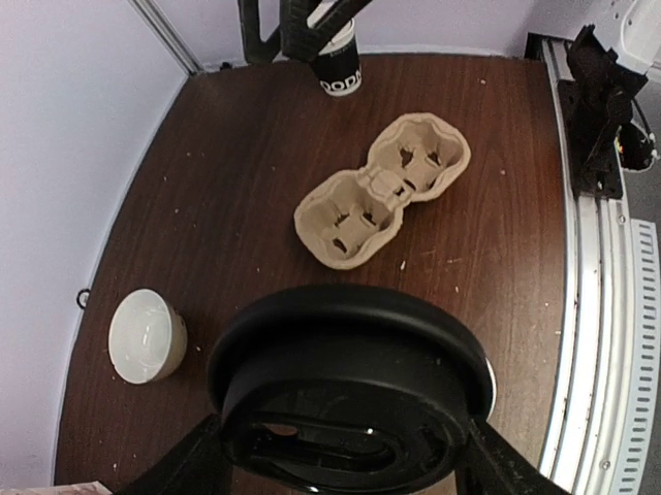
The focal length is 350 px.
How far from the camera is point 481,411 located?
0.288ft

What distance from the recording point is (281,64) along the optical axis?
0.567 metres

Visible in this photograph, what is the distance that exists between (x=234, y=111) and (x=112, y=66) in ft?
0.922

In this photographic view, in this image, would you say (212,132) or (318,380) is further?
(212,132)

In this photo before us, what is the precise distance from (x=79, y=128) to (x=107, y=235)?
207 millimetres

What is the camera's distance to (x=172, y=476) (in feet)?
0.199

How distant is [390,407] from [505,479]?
3.3cm

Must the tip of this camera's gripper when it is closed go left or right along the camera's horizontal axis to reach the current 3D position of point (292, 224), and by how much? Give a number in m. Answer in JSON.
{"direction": "left", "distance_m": 0.060}

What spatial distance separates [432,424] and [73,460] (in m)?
0.653

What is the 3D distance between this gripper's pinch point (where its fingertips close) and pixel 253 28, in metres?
0.204

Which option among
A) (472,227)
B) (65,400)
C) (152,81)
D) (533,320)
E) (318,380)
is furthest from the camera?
(152,81)

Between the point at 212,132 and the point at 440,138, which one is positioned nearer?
the point at 440,138

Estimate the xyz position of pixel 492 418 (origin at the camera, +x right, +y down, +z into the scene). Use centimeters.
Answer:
(15.0, 15.8, 29.6)

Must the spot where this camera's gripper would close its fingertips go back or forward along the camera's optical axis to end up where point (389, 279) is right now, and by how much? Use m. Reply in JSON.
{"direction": "forward", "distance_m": 0.282}

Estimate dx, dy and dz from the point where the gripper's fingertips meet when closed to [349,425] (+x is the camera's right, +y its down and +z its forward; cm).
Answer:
(0.1, -1.3, -1.6)

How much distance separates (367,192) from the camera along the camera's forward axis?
14.93 inches

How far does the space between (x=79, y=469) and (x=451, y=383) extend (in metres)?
0.648

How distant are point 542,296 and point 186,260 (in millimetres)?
456

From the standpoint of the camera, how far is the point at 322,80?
0.469 meters

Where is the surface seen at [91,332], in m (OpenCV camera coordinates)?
(-0.419, 0.126, 0.475)

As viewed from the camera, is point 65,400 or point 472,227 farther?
point 65,400

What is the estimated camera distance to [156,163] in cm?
56.6

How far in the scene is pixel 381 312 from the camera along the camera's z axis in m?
0.075

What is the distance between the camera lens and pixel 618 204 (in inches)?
12.74

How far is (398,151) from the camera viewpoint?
1.319 feet

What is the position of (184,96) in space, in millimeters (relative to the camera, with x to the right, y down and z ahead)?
(-326, -338, 625)

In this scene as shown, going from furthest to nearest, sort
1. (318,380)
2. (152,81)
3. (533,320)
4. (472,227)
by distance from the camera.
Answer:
1. (152,81)
2. (472,227)
3. (533,320)
4. (318,380)
